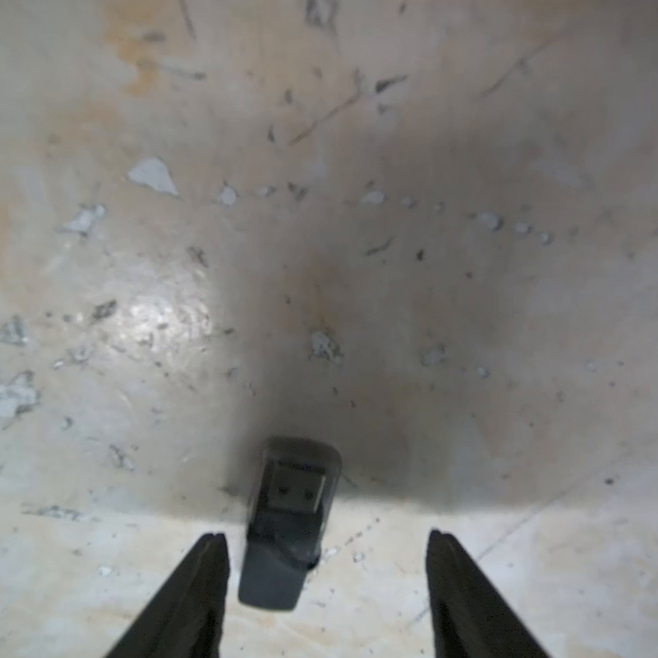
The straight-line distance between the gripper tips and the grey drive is 0.3 inches.
